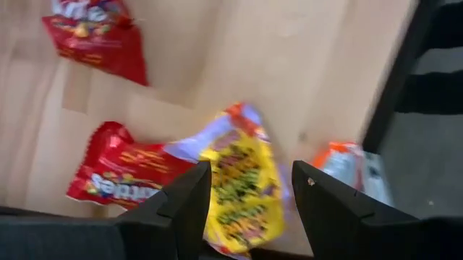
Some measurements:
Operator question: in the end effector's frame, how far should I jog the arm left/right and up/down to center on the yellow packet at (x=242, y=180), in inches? left by 0.1 / down by 1.1
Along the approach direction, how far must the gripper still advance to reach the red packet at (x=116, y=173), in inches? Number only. 1.6
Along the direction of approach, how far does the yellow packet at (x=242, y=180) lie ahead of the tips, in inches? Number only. 1.5
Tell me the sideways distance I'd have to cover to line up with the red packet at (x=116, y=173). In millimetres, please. left by 89
